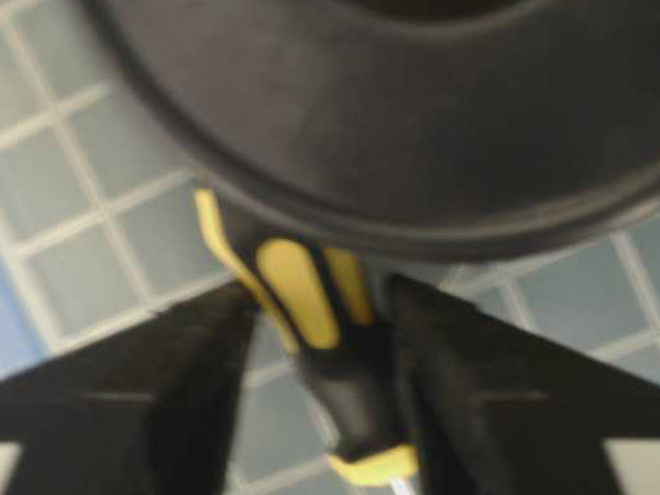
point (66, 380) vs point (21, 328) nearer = point (66, 380)
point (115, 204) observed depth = 18.4 centimeters
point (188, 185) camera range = 18.1 centimeters
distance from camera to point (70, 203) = 18.6 centimeters
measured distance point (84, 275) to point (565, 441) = 13.7 centimeters
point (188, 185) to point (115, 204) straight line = 1.8 centimeters
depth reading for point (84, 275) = 19.0 centimeters
